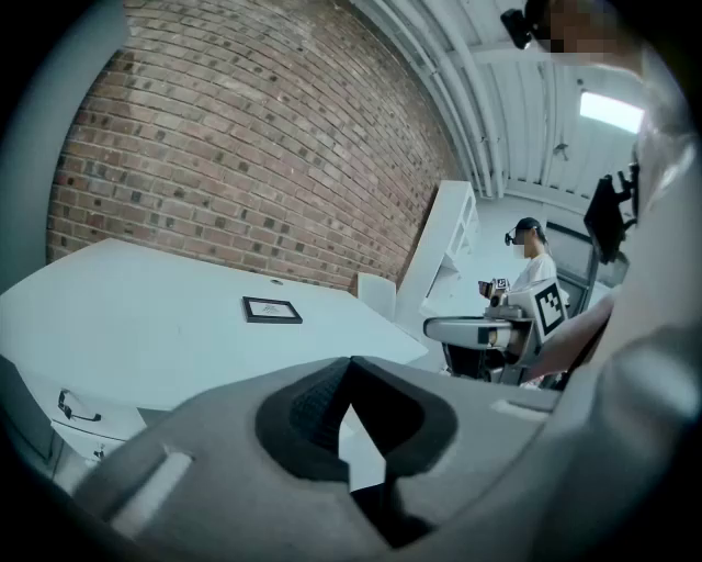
Of the surface at (316, 235) and the surface at (412, 323), the more distant from the viewpoint is the surface at (412, 323).
From the lens, the surface at (486, 183) is about 5 feet away.
The surface at (316, 235) and the surface at (473, 290) are 8 feet apart.
